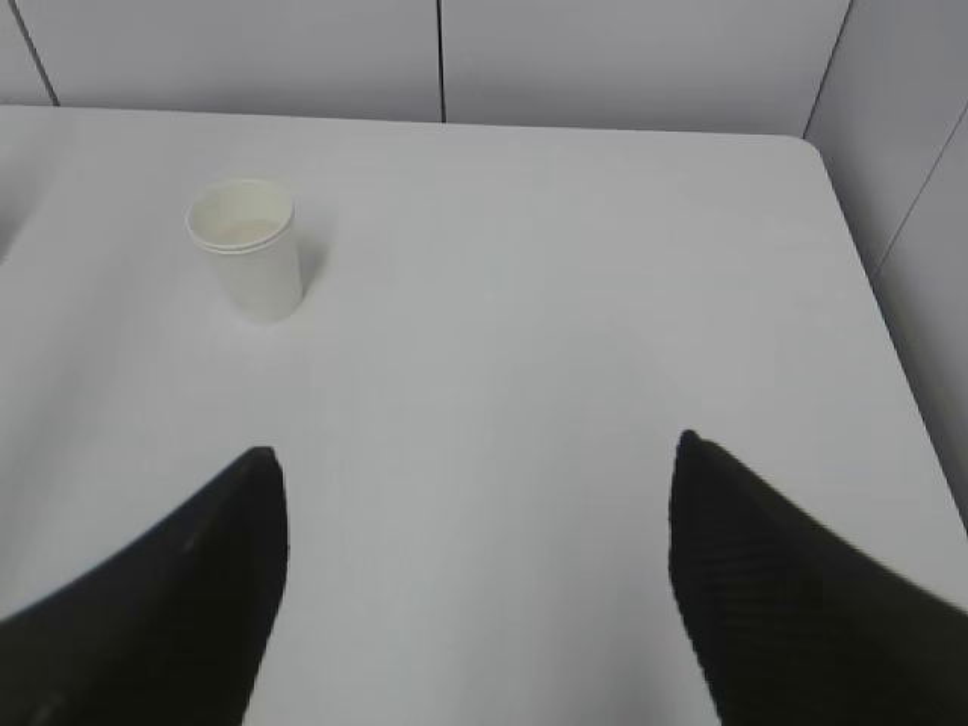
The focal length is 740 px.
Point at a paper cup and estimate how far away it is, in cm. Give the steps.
Position in the image: (239, 220)
Edge pixels: (221, 184), (297, 306)
Span in the image = √((297 - 221)² + (306 - 184)²) = 144 px
Actual span ≈ 10.3 cm
Distance from the camera = focal length · actual span / span in the image = 740 · 10.3 / 144 = 52.9 cm
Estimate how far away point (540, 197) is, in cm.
66.7
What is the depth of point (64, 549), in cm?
44.8
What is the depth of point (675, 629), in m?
0.414
